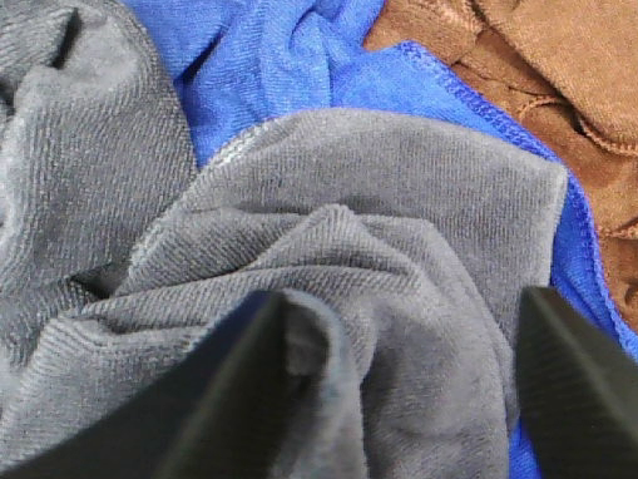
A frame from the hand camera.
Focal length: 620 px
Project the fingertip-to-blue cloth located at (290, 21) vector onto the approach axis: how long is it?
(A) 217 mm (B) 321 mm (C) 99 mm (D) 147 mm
(C) 99 mm

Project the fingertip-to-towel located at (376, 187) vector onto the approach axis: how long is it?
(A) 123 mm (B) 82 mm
(B) 82 mm

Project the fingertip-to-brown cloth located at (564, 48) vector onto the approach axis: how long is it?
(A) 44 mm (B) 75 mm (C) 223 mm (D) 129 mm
(D) 129 mm

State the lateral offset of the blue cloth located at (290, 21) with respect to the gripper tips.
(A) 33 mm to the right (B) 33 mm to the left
(B) 33 mm to the left

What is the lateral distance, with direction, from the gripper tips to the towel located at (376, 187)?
6 mm to the left

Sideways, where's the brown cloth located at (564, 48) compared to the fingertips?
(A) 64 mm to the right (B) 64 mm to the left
(A) 64 mm to the right

